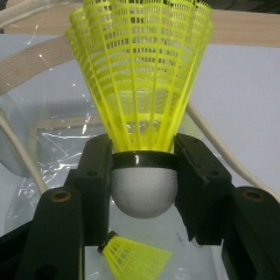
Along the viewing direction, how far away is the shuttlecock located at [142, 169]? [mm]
92

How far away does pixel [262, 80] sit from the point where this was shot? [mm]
424

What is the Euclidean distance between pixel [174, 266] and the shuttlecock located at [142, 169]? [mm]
235

